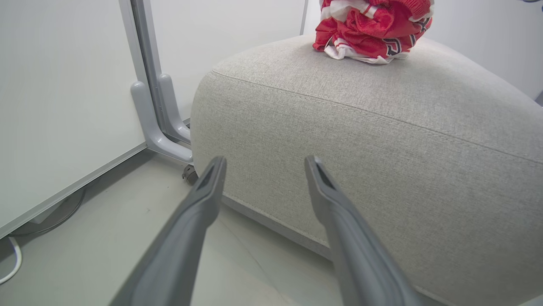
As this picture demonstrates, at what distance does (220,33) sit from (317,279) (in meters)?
0.753

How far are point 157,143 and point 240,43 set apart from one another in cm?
50.1

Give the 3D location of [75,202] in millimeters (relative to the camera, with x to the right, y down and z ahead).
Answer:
(-470, 134, 476)

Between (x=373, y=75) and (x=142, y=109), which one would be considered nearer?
(x=373, y=75)

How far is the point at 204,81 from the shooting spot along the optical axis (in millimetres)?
341

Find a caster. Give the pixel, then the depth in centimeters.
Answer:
[188,174], 54.9 centimeters

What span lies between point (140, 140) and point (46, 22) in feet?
1.004

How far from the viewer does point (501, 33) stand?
835mm

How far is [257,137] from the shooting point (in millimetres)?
292

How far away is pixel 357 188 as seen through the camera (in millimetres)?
252

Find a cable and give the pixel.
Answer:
(19, 258)

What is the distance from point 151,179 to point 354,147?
0.544 meters

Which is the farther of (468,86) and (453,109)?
(468,86)

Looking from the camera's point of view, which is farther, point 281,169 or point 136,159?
point 136,159

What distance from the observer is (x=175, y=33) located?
54.7 centimetres

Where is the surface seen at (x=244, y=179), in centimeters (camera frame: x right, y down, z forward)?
(-4.6, 5.5, 34.4)

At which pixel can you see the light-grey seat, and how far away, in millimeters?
[382,140], 228 millimeters

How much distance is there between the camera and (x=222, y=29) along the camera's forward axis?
2.292 feet

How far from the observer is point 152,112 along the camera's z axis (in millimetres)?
561

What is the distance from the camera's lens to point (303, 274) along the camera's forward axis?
408mm
